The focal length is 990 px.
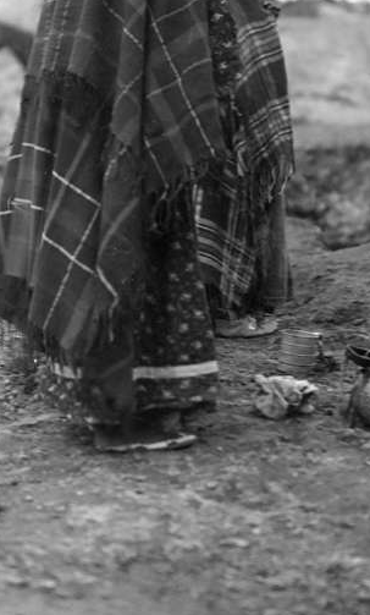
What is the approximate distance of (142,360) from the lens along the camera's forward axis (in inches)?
124

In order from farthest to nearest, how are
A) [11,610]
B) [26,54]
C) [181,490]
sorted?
1. [26,54]
2. [181,490]
3. [11,610]

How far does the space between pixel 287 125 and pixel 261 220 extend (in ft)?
1.62

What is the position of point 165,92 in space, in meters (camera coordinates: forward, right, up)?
(2.94, -0.06, 0.64)

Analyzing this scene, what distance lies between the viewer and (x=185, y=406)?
3171 mm

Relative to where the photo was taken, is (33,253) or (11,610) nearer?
(11,610)

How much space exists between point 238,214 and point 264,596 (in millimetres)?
2119

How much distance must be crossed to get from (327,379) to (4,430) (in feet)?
4.44

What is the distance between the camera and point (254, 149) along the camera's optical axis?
13.4ft

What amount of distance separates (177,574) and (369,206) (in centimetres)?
561

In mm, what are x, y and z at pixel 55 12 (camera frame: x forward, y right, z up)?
(3011, -390, 888)

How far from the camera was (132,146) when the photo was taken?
2.85 meters

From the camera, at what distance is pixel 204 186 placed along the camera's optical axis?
163 inches

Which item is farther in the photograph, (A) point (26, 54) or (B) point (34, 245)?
(A) point (26, 54)

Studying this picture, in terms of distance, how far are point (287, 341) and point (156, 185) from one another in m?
1.35

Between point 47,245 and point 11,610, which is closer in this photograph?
point 11,610

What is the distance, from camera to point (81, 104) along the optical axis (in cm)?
293

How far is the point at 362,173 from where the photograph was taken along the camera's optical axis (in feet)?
25.8

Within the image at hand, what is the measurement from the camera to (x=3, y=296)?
3.31m

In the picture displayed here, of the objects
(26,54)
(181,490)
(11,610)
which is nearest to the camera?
(11,610)

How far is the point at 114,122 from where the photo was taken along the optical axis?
9.41ft

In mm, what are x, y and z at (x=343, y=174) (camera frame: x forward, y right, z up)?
(7879, 1271, 1065)

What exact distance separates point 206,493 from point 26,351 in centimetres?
89
